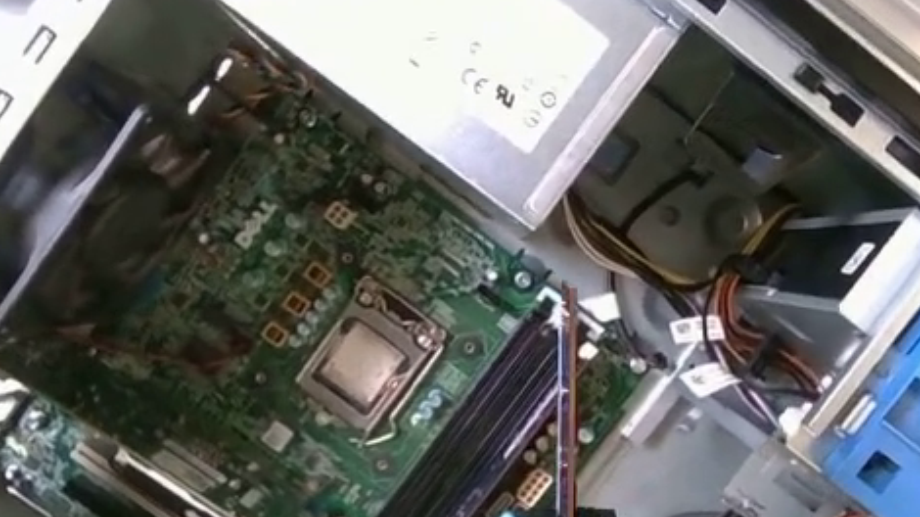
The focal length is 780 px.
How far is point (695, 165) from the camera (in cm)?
39.0
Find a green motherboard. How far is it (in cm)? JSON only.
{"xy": [318, 320], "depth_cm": 38.1}
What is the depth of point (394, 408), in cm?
38.9
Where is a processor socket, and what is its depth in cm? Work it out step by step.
Pixel: (370, 363)
Endpoints: (331, 410), (411, 303)
Size in pixels = sqrt((411 - 331)**2 + (410 - 303)**2) = 134 px
Real size ~ 6.7 cm
Depth = focal length * real size / size in pixels = 780 * 6.7 / 134 = 39.0 cm
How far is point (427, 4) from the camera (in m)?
0.236
